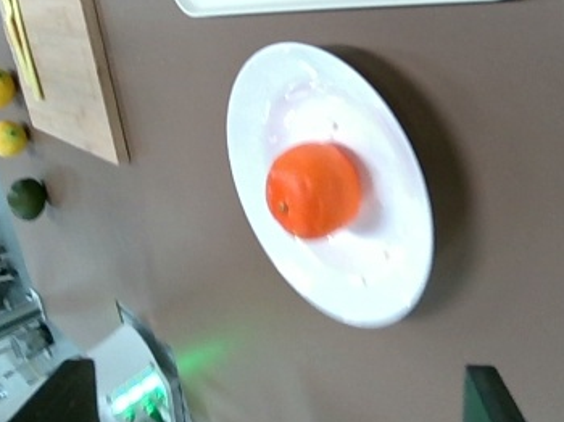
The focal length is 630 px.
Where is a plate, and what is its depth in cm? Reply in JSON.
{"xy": [363, 276], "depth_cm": 49.3}
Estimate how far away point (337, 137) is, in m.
0.483
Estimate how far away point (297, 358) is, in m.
0.643
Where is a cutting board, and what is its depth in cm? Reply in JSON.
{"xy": [73, 108], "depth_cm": 86.9}
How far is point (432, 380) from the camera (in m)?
0.493
